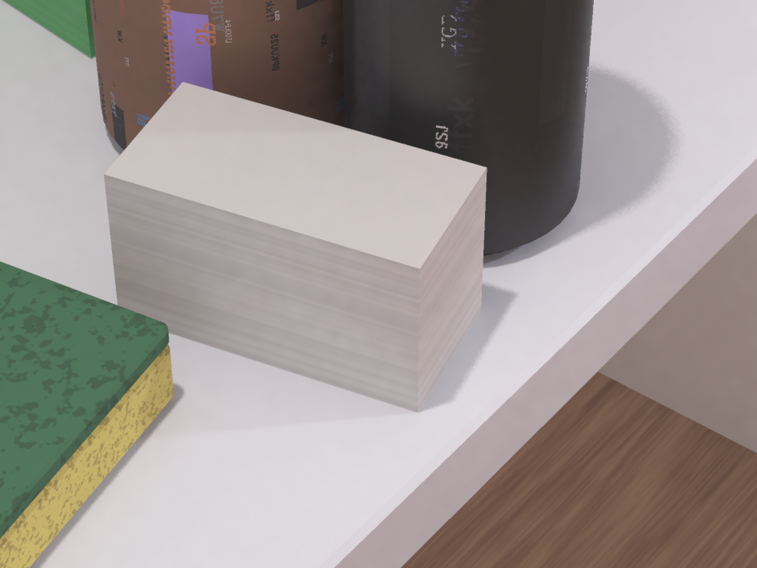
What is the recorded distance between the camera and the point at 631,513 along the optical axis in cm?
168.5

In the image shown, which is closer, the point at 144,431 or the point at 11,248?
the point at 144,431

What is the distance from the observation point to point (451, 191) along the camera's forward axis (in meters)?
0.59

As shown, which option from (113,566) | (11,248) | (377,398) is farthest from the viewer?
(11,248)

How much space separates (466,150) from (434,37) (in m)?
0.04

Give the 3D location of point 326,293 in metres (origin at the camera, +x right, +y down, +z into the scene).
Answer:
(-0.014, 0.002, 0.589)

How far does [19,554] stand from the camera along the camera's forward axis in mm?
553

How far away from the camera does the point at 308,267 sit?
586mm

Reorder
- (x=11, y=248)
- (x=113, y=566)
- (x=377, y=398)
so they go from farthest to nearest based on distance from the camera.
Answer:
(x=11, y=248), (x=377, y=398), (x=113, y=566)

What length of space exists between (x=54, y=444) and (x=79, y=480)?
16 mm

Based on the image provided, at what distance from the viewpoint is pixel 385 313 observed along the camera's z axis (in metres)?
0.58

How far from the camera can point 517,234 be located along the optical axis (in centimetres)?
64.1

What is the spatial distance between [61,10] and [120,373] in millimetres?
183

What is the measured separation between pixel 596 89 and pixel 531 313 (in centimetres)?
10.6

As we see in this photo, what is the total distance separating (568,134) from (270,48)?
87mm

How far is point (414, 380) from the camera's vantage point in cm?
59.6

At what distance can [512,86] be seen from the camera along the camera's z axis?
1.981 feet

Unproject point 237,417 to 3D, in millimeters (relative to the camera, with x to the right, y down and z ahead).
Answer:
(-37, 35, 602)

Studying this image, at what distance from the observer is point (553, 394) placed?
0.64m

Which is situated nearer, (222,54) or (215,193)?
(215,193)

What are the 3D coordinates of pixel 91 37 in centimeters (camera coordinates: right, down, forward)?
(-9.0, -7.8, 71.6)

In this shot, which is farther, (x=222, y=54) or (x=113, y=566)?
(x=222, y=54)

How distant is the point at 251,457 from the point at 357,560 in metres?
0.04
